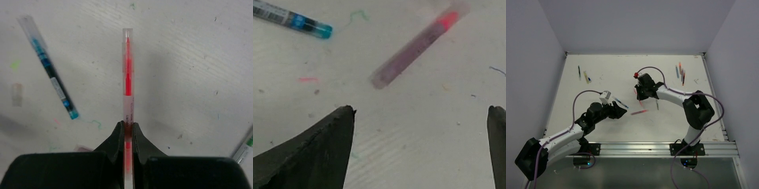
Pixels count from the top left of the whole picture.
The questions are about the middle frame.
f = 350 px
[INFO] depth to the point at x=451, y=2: 31 cm
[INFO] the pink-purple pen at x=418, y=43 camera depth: 27 cm
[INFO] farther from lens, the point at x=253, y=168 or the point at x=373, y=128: the point at x=373, y=128
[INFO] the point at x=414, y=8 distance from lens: 28 cm
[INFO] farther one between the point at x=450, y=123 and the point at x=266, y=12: the point at x=450, y=123
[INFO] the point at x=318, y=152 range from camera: 11 cm
